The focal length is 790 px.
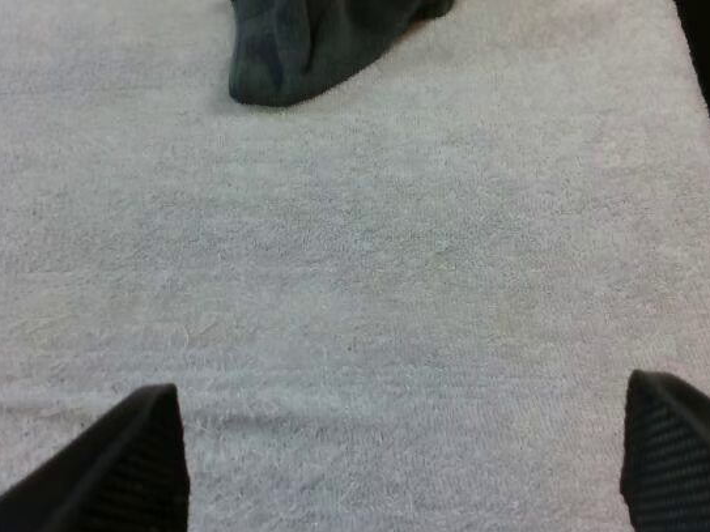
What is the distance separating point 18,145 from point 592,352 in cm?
37.3

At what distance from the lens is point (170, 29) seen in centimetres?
58.3

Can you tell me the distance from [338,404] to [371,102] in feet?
0.721

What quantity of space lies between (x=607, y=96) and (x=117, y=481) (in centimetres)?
45.3

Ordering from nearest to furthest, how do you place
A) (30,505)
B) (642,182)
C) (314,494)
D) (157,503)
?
(30,505), (157,503), (314,494), (642,182)

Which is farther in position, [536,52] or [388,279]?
[536,52]

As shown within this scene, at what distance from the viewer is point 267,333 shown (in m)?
0.395

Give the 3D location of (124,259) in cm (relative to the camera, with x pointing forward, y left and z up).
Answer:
(43.8, 12.6, 0.4)

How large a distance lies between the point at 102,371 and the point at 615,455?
24.0 cm

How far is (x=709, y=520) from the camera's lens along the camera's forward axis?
0.089 m

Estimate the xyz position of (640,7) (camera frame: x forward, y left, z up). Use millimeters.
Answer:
(540, -192, 175)

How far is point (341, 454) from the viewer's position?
0.348 meters

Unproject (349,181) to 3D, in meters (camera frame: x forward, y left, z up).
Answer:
(0.461, 0.003, 0.049)

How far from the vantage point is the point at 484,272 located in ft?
1.333

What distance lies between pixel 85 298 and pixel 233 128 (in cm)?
14.7

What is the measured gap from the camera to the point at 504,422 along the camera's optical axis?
350 millimetres

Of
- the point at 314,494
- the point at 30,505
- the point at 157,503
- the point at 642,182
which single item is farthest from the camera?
the point at 642,182

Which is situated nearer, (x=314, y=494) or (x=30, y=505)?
(x=30, y=505)

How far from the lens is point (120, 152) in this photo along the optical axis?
49.9 cm

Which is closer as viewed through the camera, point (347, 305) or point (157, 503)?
point (157, 503)

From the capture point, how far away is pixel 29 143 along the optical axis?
51.3 centimetres

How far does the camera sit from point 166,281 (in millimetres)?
424

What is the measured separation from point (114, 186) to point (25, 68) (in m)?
0.157
